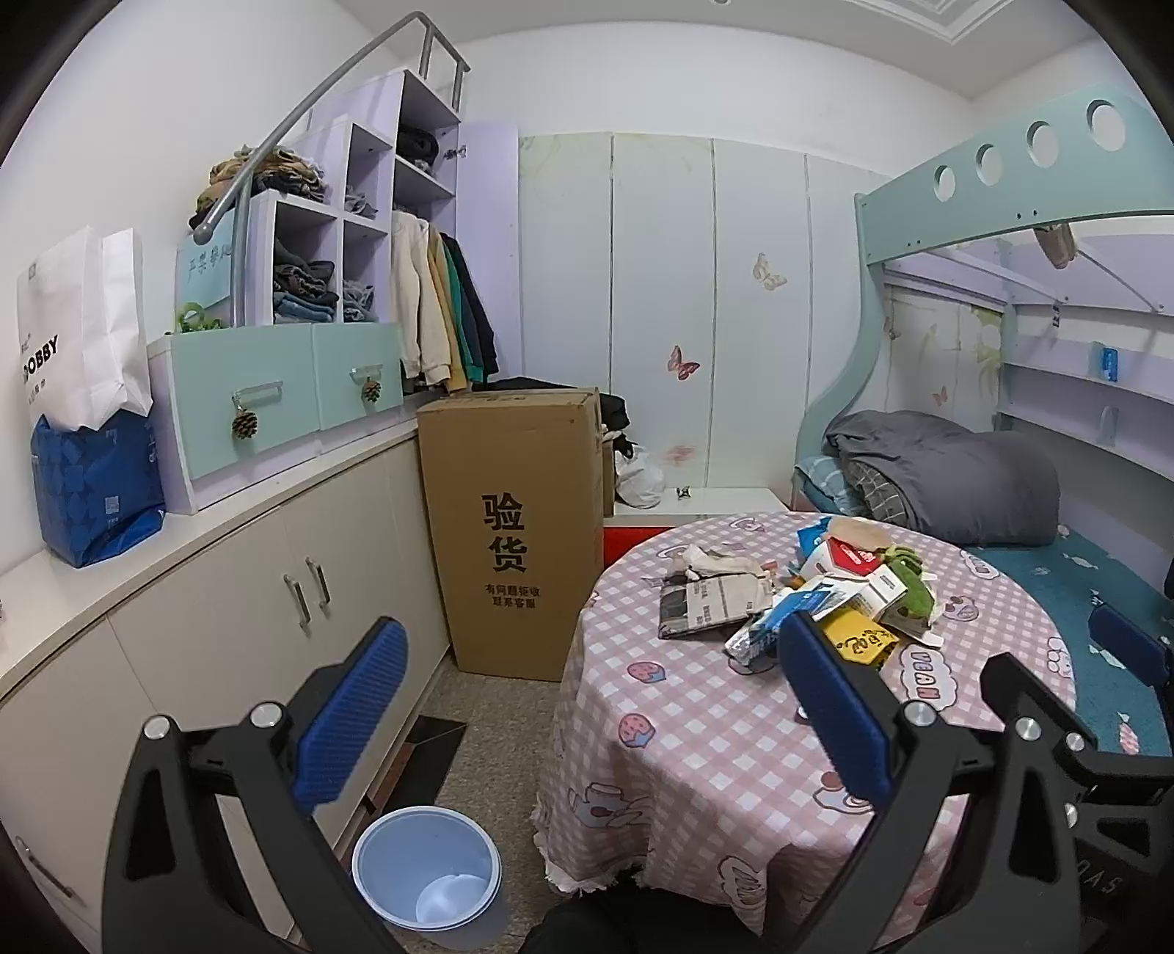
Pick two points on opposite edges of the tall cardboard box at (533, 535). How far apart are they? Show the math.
Real size ≈ 45.9 cm
Endpoints: (433, 542), (601, 531)
Size in pixels = √((601 − 433)² + (542 − 531)²) = 168 px
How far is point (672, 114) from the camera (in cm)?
132.8
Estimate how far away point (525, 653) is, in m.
1.268
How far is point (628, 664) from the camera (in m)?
0.360
